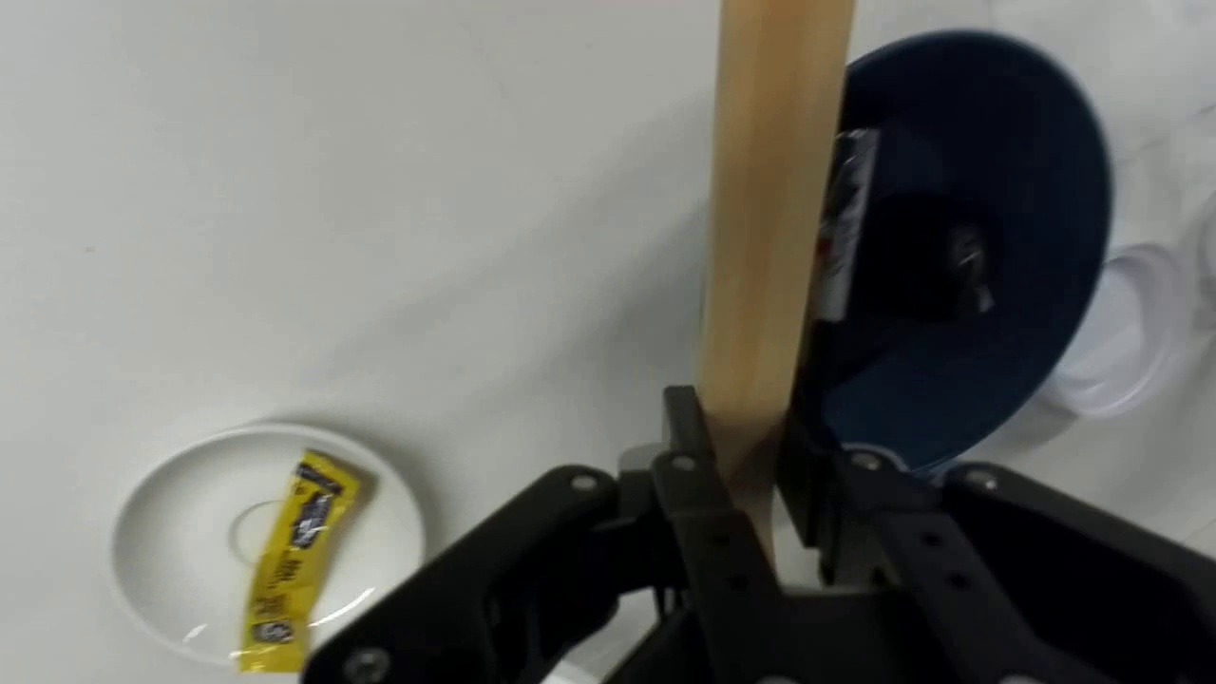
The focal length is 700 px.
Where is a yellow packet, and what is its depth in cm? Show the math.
Location: (295, 560)
Edges: (260, 556), (323, 576)
Apparent size = sqrt((323 - 260)^2 + (576 - 556)^2) = 66 px
Actual size: about 2.7 cm
Depth = focal length * actual size / apparent size = 700 * 2.7 / 66 = 28.6 cm
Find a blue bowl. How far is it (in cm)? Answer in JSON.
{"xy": [1035, 191], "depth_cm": 29.5}
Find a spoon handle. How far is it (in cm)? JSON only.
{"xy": [774, 191], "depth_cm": 12.1}
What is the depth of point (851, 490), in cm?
11.8
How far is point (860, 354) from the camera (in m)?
0.344
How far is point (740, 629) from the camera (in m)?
0.078
